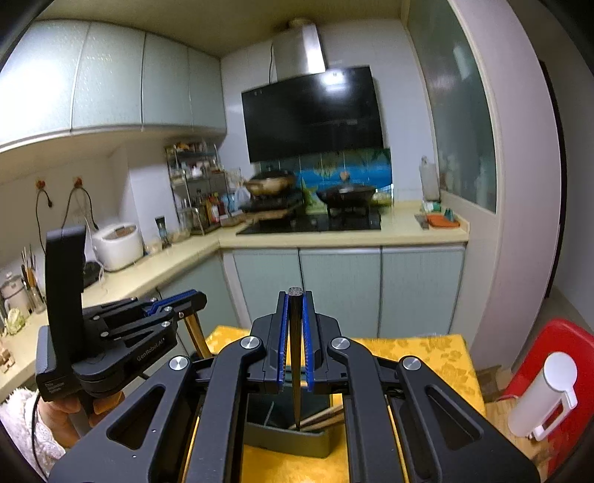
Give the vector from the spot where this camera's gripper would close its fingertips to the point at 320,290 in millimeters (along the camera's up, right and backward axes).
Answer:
(-184, 121, -937)

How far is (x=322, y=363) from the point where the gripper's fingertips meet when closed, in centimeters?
5.7

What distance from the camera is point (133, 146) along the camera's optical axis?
0.979 metres

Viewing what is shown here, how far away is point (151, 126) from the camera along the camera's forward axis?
908 mm

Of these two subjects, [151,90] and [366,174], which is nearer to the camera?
[151,90]

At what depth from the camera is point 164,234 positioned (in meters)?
1.142

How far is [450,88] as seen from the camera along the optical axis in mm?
657

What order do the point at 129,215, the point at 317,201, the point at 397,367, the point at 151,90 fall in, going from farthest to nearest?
the point at 317,201 → the point at 129,215 → the point at 151,90 → the point at 397,367

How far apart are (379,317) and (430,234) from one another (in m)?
0.461

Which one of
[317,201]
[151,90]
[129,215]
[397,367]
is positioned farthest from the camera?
[317,201]

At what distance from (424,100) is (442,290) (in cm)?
112.4

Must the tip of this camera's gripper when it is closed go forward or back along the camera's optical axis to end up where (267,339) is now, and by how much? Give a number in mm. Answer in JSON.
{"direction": "back", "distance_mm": 43}

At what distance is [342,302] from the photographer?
1050 mm

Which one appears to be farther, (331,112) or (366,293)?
(331,112)

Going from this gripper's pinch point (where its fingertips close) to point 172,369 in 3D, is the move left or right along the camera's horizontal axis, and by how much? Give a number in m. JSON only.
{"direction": "left", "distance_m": 0.043}

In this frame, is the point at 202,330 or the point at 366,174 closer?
the point at 202,330

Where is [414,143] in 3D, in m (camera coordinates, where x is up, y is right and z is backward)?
(0.613, 0.731, -1.168)

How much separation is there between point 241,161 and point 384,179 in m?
1.009

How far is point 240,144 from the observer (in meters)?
1.536

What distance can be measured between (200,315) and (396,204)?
1300 mm

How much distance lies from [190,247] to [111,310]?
103.2 cm

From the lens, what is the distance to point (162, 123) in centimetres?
97.5

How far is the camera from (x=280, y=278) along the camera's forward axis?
1119 mm

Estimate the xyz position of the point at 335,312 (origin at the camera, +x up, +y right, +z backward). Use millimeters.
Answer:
(-337, 200, -1083)

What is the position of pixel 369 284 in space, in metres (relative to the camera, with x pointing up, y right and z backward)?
(-0.181, 0.331, -0.972)

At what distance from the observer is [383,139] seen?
1.227m

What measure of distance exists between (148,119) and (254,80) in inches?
32.90
